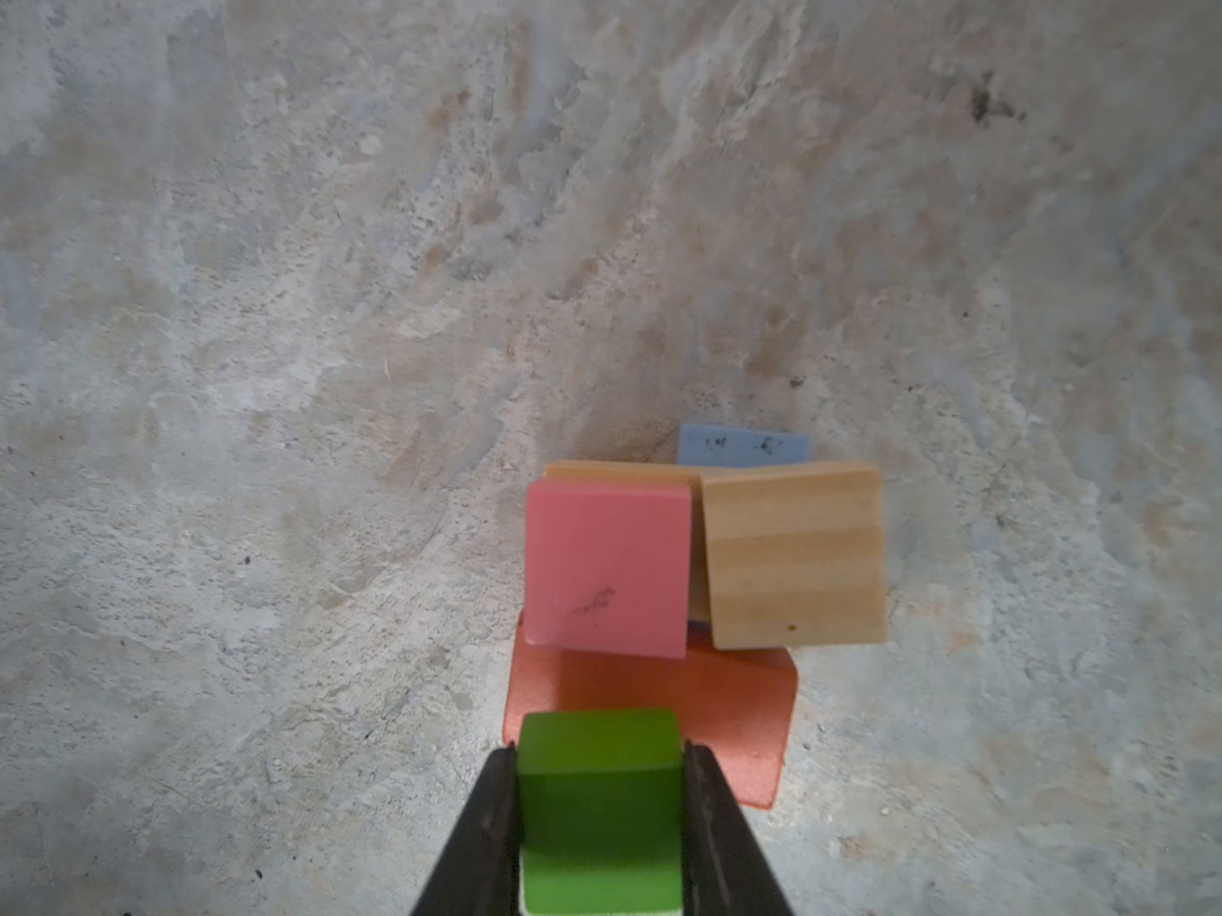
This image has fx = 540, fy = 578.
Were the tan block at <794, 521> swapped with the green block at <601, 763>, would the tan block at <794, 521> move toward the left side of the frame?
yes
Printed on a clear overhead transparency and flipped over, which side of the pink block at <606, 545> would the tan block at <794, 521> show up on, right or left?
left
